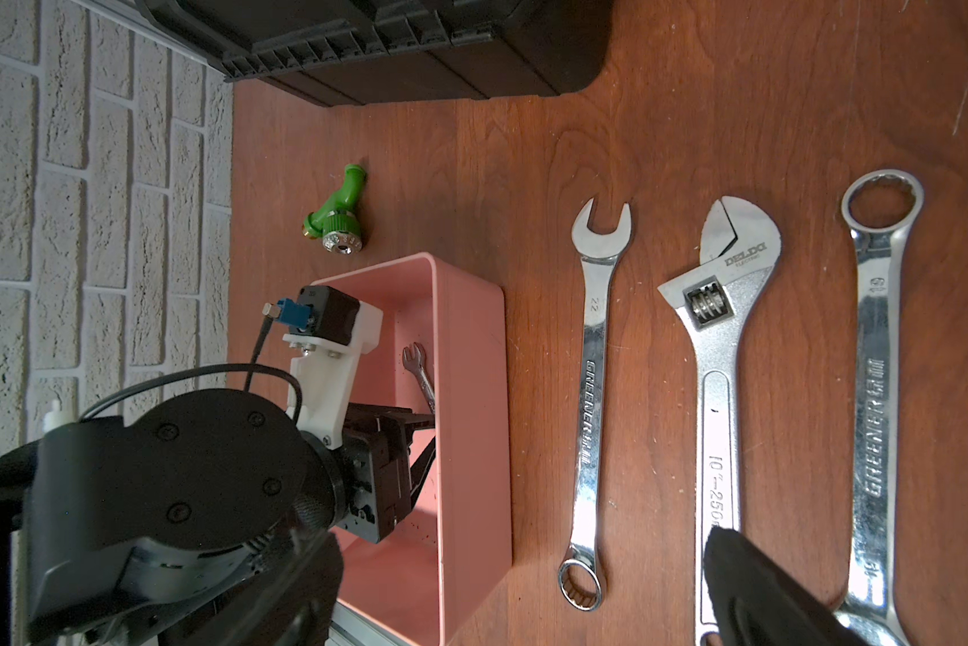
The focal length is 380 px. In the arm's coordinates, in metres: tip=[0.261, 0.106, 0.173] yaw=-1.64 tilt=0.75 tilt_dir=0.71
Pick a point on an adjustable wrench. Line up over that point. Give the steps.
Adjustable wrench: pixel (711, 295)
Where the gripper would land: (679, 439)
Offset right in the picture ≈ 0.021 m
Offset up in the picture ≈ 0.078 m
Picture right, in the arm's axes = (cos(yaw), sin(yaw)) = (cos(-1.64), sin(-1.64)) = (-0.069, -0.998)
Picture up, in the arm's axes = (-sin(yaw), cos(yaw)) = (0.998, -0.069)
Move = offset right · picture right + offset up · picture up = 0.021 · (-0.069, -0.998) + 0.078 · (0.998, -0.069) = (0.076, -0.026) m
New position = tip + move = (0.261, 0.106) + (0.076, -0.026) = (0.337, 0.080) m
Length of the move = √(0.076² + (-0.026)²) = 0.080 m
Already lined up (within 0.02 m)? 0.080 ≥ 0.02, so no
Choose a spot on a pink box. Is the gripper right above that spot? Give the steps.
Pink box: pixel (419, 580)
Where the gripper would land: (679, 439)
Offset right in the picture ≈ -0.187 m
Offset up in the picture ≈ -0.118 m
Picture right, in the arm's axes = (cos(yaw), sin(yaw)) = (cos(-1.64), sin(-1.64)) = (-0.069, -0.998)
Picture up, in the arm's axes = (-sin(yaw), cos(yaw)) = (0.998, -0.069)
Move = offset right · picture right + offset up · picture up = -0.187 · (-0.069, -0.998) + (-0.118) · (0.998, -0.069) = (-0.105, 0.195) m
New position = tip + move = (0.261, 0.106) + (-0.105, 0.195) = (0.156, 0.301) m
Length of the move = √((-0.105)² + 0.195²) = 0.221 m
Lined up (within 0.02 m)? 0.221 ≥ 0.02, so no
